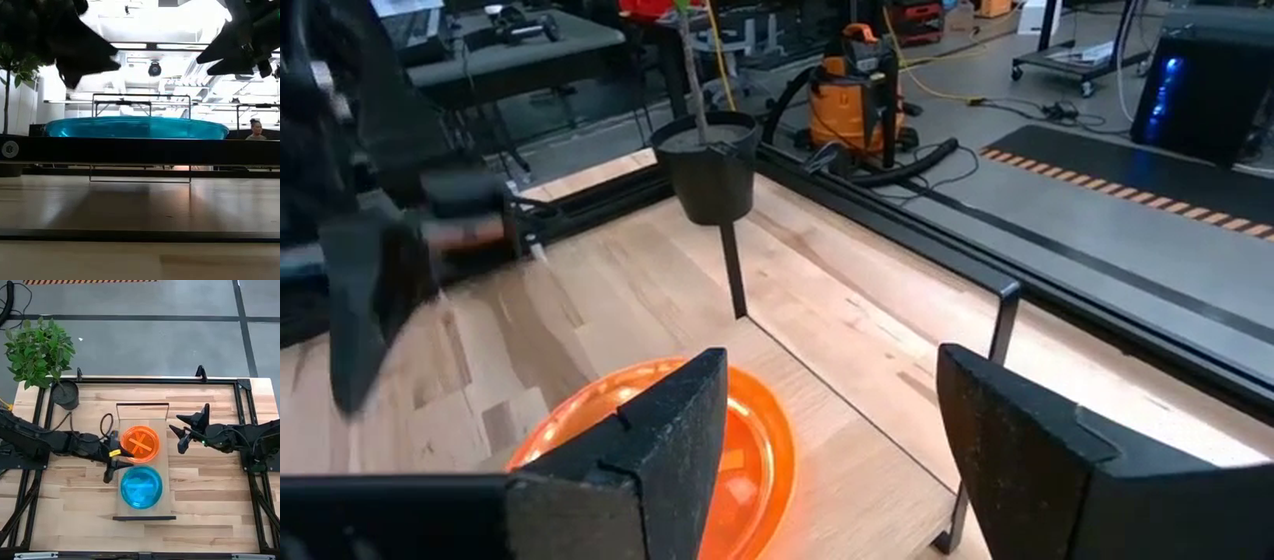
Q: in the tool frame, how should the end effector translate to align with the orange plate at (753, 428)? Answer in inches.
The sideways and vertical offset from the gripper's axis to the orange plate at (753, 428) is 1 in to the left and 5 in down.
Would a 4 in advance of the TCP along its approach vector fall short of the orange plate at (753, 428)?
yes
